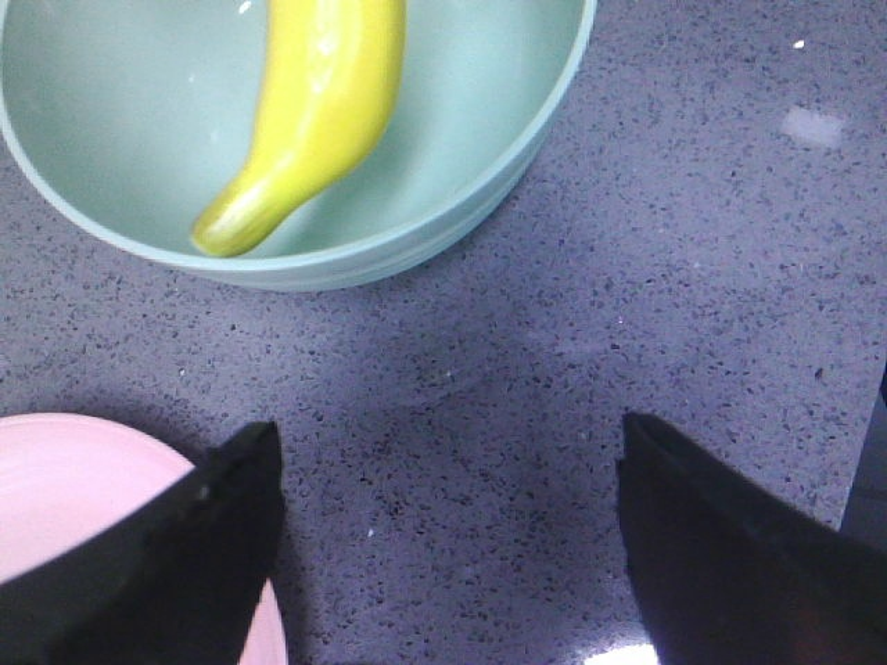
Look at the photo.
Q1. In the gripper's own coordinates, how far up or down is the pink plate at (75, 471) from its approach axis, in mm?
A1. Down: 75 millimetres

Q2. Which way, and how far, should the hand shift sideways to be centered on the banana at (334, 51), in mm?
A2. Left: 31 millimetres

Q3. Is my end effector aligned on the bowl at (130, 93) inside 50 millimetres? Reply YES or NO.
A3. NO

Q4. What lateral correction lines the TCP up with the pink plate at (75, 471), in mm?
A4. Left: 134 millimetres

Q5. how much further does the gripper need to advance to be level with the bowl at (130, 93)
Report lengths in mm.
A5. 173 millimetres

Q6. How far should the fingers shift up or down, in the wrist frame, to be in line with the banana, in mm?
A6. Up: 71 millimetres

